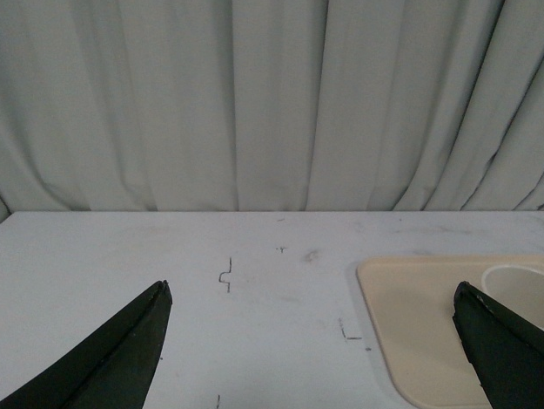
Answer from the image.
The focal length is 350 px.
distance from camera to the point at (x=256, y=235)? Tell me briefly. Looks like 22.4 inches.
From this vantage point, how far off is the point at (x=296, y=296)? Tell me briefly. Its depth is about 17.6 inches.
distance camera the point at (x=205, y=150)
Tell me briefly. Approximately 21.4 inches.
Looking at this photo, what's the depth of the point at (x=298, y=323)? Tell me briefly. It's about 16.1 inches away.
From where this photo was taken, how far away is the point at (x=259, y=57)? Tell me briefly. Close to 18.2 inches.
Camera distance of the point at (x=218, y=64)? Tell me briefly. It's 18.7 inches away.
Is it more than 25 inches from the camera to the point at (x=404, y=268)? (Y/N) N
